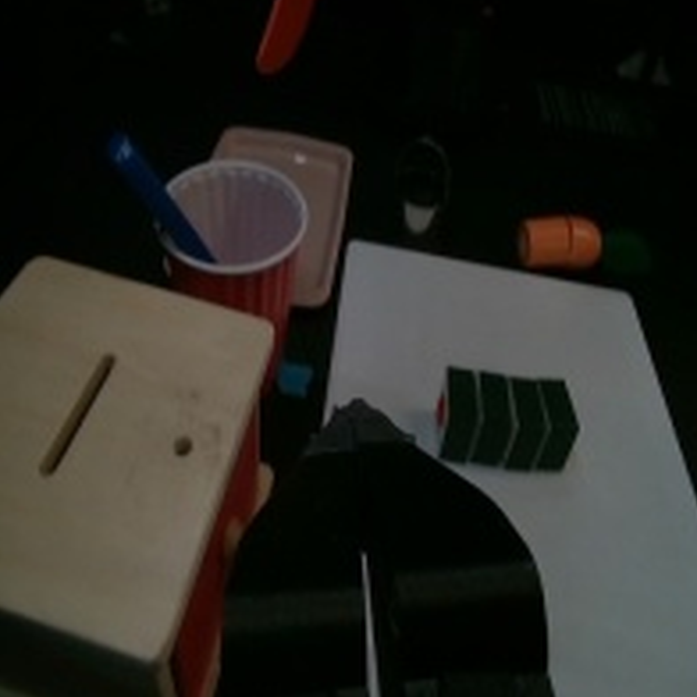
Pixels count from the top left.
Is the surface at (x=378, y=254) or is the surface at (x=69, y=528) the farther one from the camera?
surface at (x=378, y=254)
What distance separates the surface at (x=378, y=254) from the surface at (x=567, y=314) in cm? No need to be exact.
18
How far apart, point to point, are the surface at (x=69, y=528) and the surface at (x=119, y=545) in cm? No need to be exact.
2
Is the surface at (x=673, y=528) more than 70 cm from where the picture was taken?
No
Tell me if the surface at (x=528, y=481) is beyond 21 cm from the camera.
Yes
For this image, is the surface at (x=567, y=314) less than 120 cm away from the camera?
Yes
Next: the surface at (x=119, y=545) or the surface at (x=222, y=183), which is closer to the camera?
surface at (x=119, y=545)
